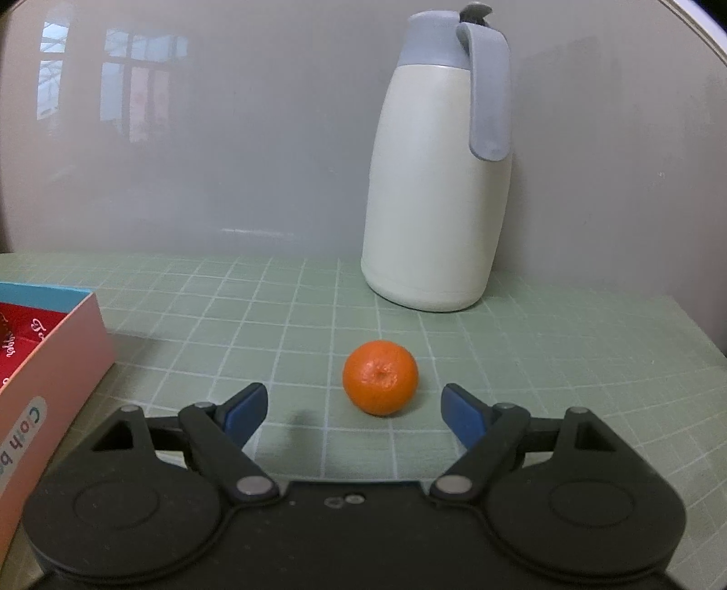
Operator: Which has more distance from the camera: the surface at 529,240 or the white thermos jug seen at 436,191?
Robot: The farther one is the surface at 529,240.
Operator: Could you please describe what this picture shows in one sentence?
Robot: A black gripper with blue-padded fingers reaches over a table with a green checked covering, where a small orange fruit sits in front of a white jug with a grey handle, with part of a pink box at the left.
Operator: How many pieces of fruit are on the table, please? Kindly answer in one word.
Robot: One
